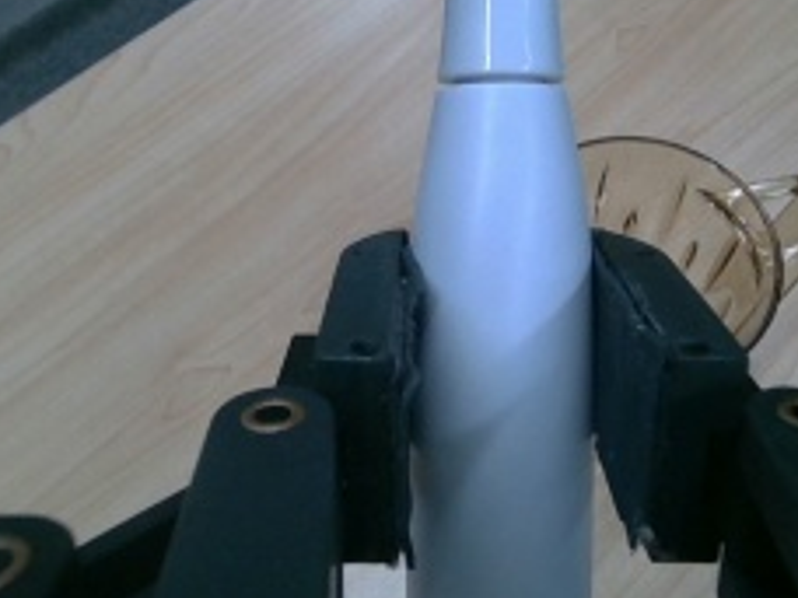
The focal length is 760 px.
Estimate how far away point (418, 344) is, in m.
0.094
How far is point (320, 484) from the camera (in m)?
0.062
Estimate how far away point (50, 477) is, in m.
0.294
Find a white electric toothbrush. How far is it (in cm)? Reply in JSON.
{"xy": [498, 578], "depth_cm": 9.2}
